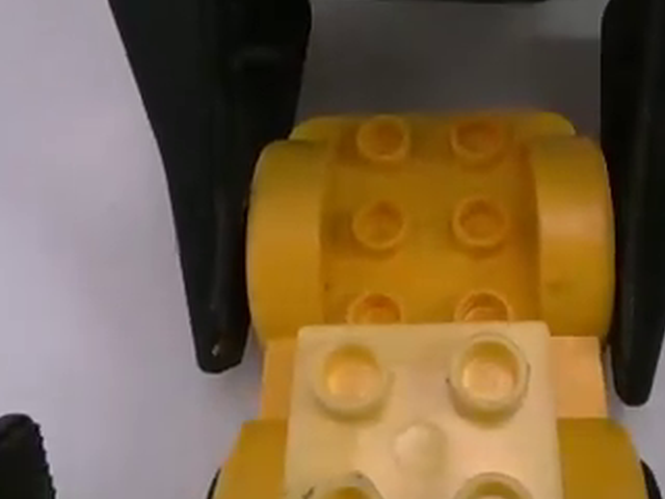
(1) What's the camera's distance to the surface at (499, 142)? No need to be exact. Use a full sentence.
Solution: The surface at (499, 142) is at a depth of 13 cm.
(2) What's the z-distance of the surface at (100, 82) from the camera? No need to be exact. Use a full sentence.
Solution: The surface at (100, 82) appears at a camera distance of 18 cm.
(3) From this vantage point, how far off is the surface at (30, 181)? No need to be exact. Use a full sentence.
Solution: The range from the camera to the surface at (30, 181) is 17 cm.
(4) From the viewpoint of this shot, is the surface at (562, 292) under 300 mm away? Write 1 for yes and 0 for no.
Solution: 1
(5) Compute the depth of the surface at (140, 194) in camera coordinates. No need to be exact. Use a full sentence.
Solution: Measured from the camera, the surface at (140, 194) is 17 cm away.
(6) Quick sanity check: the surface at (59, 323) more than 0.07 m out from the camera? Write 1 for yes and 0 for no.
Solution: 1
